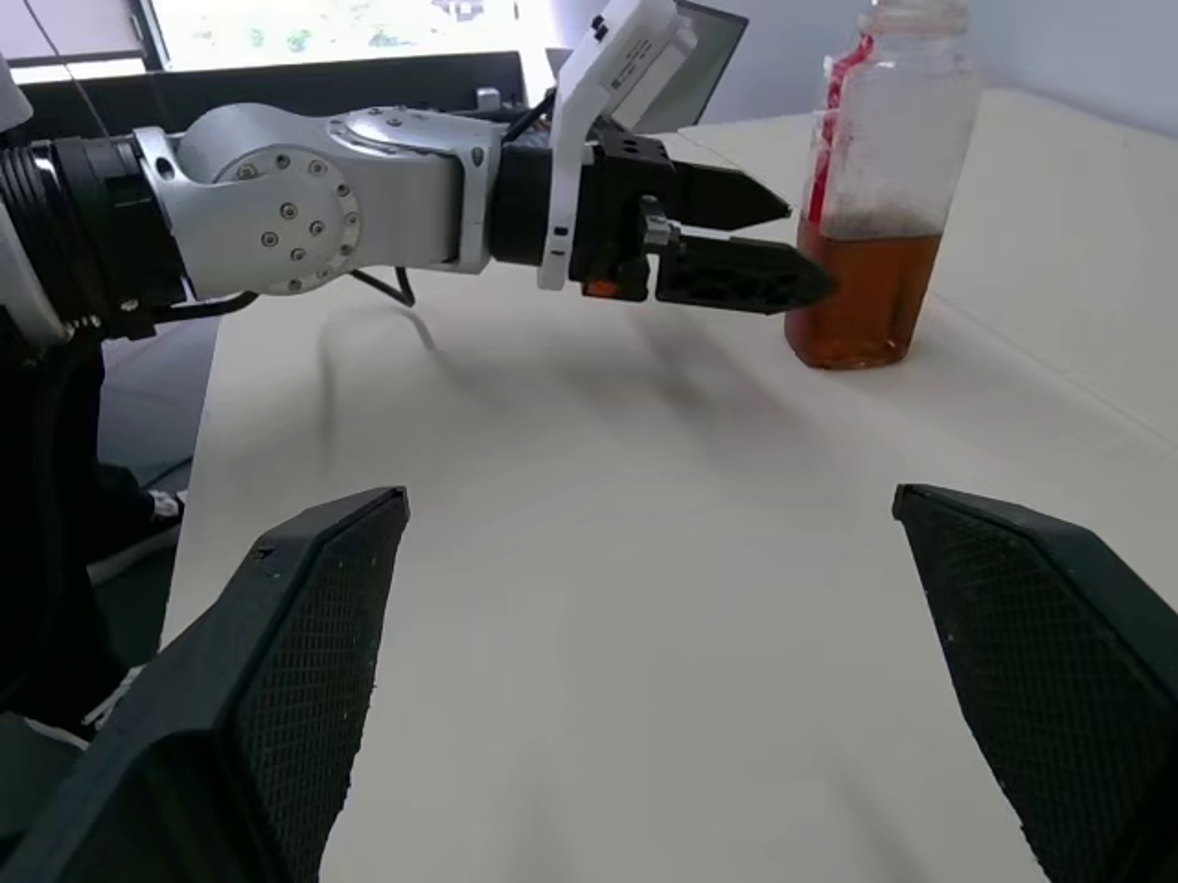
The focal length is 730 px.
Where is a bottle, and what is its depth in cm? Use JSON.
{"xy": [893, 127], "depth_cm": 29.0}
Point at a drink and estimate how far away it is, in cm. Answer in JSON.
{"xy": [860, 330], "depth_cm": 34.2}
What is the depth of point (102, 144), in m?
0.25
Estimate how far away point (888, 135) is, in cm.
29.2
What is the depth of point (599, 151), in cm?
28.0
